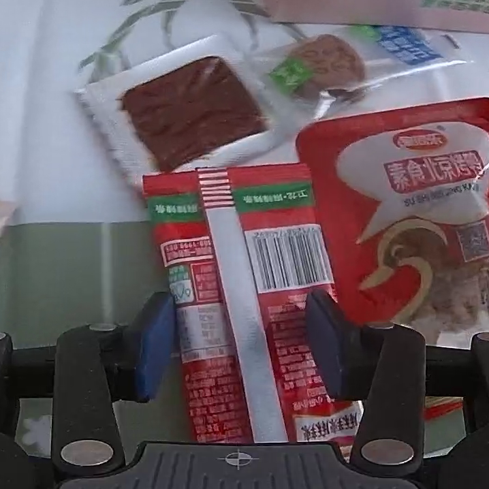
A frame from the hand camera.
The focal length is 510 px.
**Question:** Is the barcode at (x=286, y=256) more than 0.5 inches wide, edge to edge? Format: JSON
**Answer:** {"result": true}

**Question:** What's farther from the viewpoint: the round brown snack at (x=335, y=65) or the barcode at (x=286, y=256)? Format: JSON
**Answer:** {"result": "round brown snack"}

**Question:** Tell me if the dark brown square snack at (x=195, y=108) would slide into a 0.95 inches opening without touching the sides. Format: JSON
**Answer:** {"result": false}

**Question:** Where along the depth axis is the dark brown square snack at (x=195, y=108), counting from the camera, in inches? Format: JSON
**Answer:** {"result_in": 8.1}

